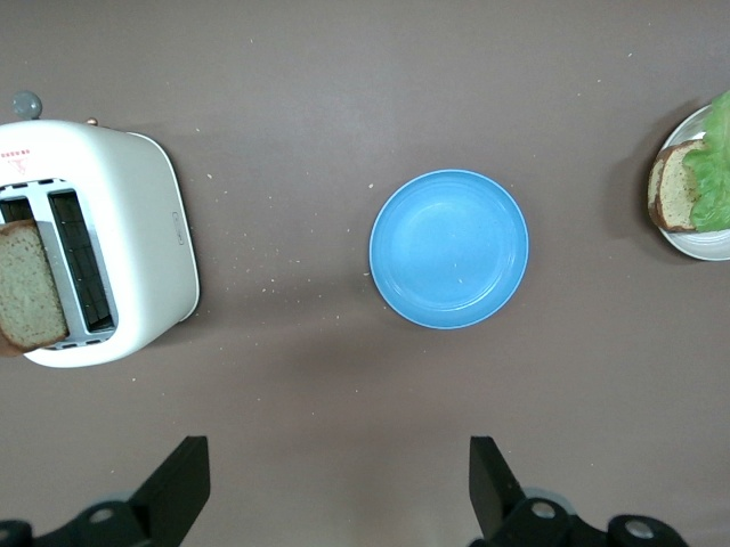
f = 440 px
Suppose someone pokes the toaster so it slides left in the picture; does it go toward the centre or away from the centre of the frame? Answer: away from the centre
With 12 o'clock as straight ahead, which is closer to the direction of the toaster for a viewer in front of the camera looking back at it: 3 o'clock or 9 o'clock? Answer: 3 o'clock
